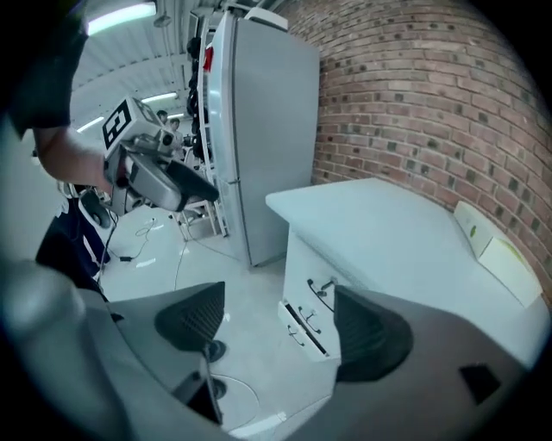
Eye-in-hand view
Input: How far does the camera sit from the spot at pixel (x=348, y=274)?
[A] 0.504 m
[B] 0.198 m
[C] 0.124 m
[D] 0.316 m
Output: [C]
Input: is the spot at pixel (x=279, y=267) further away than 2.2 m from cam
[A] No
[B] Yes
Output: [A]
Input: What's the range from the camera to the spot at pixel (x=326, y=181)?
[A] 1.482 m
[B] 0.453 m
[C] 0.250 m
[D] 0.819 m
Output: [D]
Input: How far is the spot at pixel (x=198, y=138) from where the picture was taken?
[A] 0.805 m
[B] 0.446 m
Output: [A]
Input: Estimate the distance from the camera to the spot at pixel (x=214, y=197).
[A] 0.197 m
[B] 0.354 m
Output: [A]
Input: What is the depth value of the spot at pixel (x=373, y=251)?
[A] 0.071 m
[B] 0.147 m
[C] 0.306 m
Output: [B]
